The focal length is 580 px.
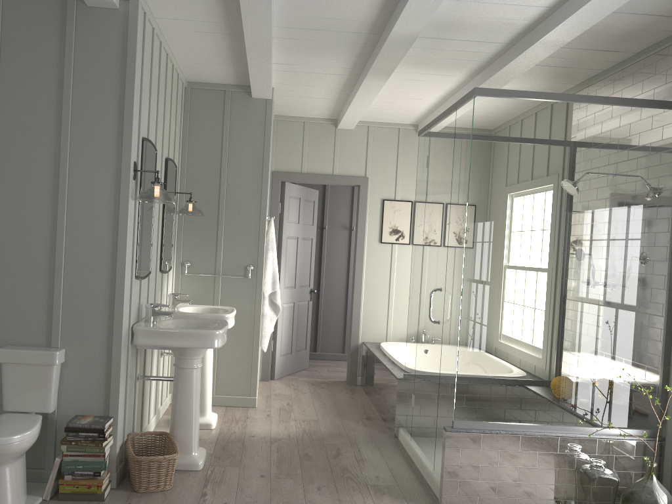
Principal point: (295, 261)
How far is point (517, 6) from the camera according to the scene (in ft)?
10.2

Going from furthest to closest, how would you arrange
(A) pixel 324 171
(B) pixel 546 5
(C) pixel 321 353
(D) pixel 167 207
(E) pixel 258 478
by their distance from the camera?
1. (C) pixel 321 353
2. (A) pixel 324 171
3. (D) pixel 167 207
4. (E) pixel 258 478
5. (B) pixel 546 5

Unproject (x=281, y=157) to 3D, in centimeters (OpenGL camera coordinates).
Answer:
(-15, 108, -605)

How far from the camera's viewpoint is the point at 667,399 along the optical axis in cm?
328

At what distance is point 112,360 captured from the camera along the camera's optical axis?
3.25 metres

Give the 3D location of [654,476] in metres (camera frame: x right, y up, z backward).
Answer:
(1.89, -1.13, -3.05)

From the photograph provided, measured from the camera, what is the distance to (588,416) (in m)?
3.29

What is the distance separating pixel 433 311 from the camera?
378 centimetres

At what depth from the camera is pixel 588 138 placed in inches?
128

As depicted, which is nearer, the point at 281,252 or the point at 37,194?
the point at 37,194

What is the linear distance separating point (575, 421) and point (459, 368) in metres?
0.74

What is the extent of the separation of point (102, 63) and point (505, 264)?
2511mm

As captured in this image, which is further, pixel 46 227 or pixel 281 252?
pixel 281 252

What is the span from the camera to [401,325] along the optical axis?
20.2ft

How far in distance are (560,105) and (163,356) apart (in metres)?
3.32

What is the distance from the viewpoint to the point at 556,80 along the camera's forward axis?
436cm

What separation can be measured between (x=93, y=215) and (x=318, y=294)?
4.47m

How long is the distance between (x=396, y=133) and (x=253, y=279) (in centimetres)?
231

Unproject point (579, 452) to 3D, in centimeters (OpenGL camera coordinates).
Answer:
(159, -107, -325)

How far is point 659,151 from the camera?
3.27 meters

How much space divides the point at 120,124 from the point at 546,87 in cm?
328

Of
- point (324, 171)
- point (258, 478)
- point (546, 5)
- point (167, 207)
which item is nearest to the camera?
point (546, 5)

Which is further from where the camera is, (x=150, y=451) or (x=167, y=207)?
(x=167, y=207)
